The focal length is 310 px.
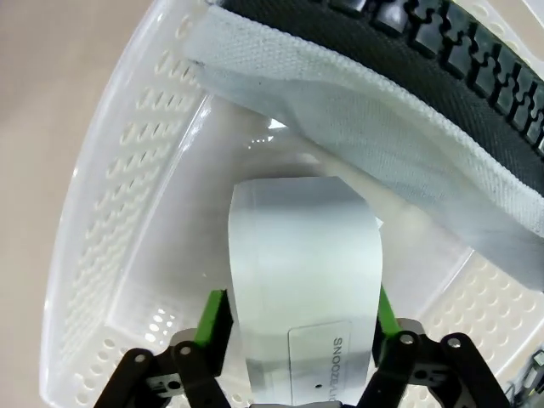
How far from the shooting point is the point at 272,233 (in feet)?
0.284

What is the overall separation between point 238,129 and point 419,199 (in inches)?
3.67

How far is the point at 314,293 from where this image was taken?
88mm

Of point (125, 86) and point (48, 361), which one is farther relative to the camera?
point (48, 361)

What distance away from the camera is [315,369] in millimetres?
98

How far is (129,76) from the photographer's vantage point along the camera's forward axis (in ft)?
0.236

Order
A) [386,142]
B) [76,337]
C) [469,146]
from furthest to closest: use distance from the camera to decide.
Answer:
[76,337] > [386,142] > [469,146]

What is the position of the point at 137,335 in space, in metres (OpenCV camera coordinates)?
(-0.092, 0.087, 0.185)

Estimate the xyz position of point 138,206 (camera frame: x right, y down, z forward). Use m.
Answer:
(-0.066, -0.001, 0.144)

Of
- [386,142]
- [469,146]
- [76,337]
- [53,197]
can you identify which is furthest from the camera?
[53,197]

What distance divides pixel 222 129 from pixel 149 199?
0.052 m

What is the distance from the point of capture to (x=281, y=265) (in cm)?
8.4

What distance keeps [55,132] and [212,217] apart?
10.8 cm

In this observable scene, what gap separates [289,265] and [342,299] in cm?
2.1

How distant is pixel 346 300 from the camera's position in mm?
90

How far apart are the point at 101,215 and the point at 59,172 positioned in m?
0.083

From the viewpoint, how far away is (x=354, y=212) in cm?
9.4

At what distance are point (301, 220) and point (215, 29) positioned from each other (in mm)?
57

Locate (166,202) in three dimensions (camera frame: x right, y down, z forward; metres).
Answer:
(-0.056, -0.003, 0.158)

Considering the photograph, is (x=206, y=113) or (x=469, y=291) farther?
(x=469, y=291)

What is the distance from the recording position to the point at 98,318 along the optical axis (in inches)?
6.47

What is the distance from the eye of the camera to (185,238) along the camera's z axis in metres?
0.165

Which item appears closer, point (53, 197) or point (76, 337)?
point (76, 337)
